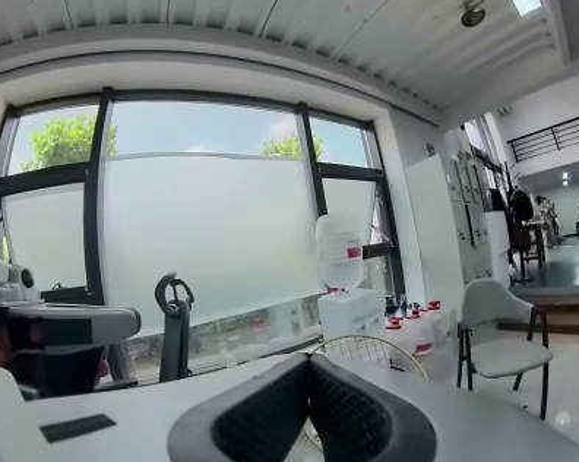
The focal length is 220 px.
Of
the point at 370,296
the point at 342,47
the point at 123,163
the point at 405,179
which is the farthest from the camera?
the point at 405,179

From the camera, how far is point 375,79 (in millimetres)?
2017

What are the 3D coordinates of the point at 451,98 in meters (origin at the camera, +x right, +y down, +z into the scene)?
(2.063, -1.799, 2.265)

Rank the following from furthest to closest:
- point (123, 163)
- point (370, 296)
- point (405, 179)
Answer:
point (405, 179) → point (123, 163) → point (370, 296)

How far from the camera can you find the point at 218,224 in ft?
5.323

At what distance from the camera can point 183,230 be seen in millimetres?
1521

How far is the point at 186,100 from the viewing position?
164.7 centimetres

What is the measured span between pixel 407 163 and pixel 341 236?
1.500 meters

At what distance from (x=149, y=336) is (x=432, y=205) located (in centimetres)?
251.7

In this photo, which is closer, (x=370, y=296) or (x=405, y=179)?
(x=370, y=296)

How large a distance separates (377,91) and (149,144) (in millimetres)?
2168

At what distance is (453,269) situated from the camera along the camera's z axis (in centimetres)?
160.7

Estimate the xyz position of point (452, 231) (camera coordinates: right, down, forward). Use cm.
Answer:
(140.0, -1.2, 162.4)

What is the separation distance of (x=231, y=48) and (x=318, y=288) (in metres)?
2.033

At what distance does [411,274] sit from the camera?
6.599ft

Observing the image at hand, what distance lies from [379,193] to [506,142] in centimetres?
494.2

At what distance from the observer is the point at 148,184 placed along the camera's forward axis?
4.819ft

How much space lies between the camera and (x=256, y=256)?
66.70 inches

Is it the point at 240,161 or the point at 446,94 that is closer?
the point at 240,161

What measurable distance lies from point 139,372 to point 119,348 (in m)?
0.218

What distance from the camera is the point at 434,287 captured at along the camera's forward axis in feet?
5.816

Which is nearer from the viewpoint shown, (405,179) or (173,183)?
(173,183)

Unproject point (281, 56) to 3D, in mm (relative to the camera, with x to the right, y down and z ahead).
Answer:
(-94, -1412, 1567)
